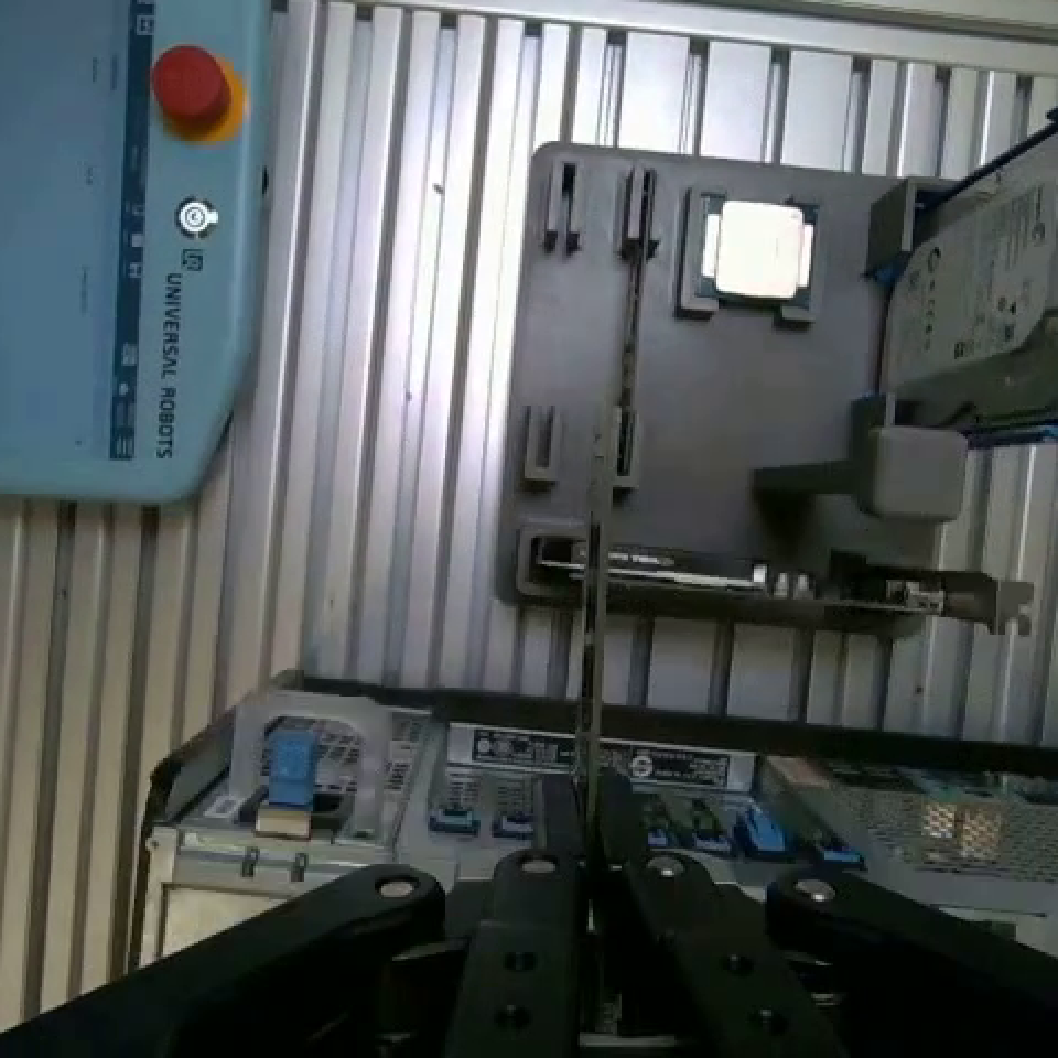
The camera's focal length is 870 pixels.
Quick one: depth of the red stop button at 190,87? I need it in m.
About 0.346 m from the camera.
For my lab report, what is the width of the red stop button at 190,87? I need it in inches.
Something like 1.1 in.
